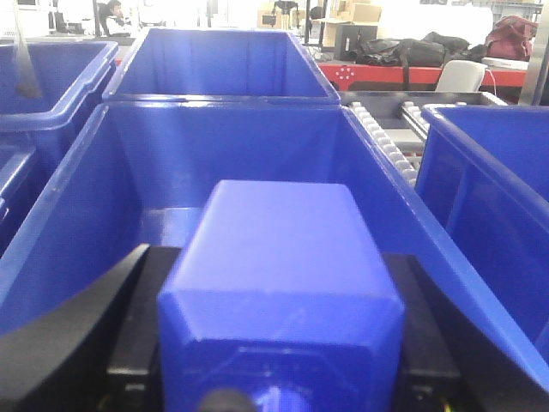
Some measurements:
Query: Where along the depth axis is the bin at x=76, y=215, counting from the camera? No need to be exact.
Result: 420 millimeters
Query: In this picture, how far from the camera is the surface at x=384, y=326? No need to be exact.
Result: 70 millimeters
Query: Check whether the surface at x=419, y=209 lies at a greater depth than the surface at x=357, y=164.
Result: nope
